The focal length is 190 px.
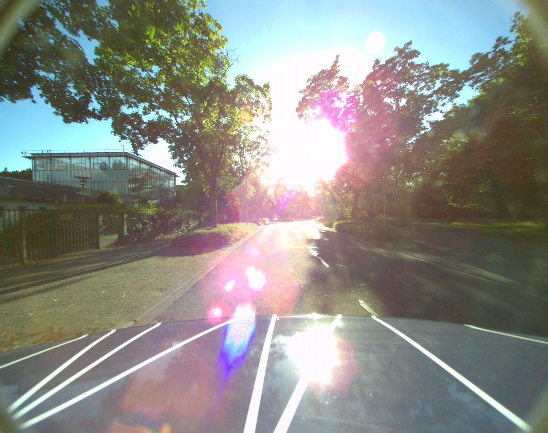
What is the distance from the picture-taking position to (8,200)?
60.0 ft

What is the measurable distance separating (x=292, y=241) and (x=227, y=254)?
15.0ft

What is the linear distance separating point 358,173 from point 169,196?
1585 inches

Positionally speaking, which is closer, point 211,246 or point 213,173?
point 211,246

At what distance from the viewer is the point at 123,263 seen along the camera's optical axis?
6.71 m

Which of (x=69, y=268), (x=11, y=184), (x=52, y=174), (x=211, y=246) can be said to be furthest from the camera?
(x=52, y=174)

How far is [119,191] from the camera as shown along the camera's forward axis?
33511mm

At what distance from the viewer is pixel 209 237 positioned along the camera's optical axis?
9.13 meters

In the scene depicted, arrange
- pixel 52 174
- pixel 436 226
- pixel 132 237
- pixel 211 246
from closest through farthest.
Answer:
pixel 211 246, pixel 132 237, pixel 436 226, pixel 52 174

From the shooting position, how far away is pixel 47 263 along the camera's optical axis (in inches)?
256

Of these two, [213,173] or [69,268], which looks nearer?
[69,268]

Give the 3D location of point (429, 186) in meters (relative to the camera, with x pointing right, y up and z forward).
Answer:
(24.47, 5.01, 30.40)

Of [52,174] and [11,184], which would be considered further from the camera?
[52,174]

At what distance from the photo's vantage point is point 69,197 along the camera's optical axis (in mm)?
24873

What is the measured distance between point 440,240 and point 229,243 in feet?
36.3

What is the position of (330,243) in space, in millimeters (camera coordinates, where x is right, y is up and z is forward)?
(3055, -1351, 10623)

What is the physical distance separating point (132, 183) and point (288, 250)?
112 feet

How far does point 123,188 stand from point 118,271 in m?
36.6

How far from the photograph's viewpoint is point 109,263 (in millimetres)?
6722

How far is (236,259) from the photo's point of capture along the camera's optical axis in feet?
24.5

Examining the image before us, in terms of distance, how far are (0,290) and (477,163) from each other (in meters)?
22.5

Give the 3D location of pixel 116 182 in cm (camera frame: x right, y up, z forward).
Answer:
(-2530, 582, 3073)

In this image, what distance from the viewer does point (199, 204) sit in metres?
30.5
